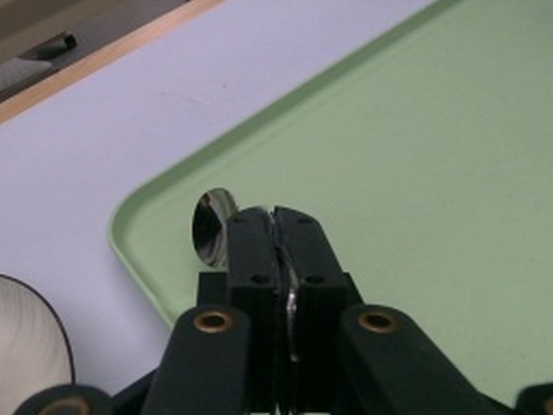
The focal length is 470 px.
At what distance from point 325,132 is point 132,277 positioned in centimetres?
14.2

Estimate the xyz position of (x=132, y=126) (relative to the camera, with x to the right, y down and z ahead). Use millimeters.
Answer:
(-107, -60, 339)

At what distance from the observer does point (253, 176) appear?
0.275 meters

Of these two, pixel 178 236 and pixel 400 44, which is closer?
pixel 178 236

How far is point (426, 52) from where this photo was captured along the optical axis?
333mm

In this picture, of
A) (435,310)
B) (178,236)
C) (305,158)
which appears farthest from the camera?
(305,158)

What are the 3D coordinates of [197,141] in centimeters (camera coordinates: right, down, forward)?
(-5.3, -4.4, 31.2)

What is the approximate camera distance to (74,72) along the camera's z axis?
47.3 cm

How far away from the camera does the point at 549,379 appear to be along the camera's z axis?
0.570 feet

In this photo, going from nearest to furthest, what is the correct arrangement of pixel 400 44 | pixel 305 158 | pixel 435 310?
pixel 435 310
pixel 305 158
pixel 400 44

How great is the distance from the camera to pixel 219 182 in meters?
0.277

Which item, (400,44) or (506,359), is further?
(400,44)

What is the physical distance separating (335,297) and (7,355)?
19.1 cm

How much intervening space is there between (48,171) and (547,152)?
303 mm

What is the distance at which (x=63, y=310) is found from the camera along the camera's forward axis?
0.229 meters

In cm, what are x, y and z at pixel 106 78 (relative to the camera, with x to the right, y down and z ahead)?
(-15.0, -11.4, 40.2)

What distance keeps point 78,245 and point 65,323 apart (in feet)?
0.175

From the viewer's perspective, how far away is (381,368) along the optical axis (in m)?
0.063

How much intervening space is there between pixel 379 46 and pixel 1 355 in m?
0.305

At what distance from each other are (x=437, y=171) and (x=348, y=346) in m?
0.198

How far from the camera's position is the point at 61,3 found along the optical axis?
1303 mm

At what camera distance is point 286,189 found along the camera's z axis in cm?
26.3
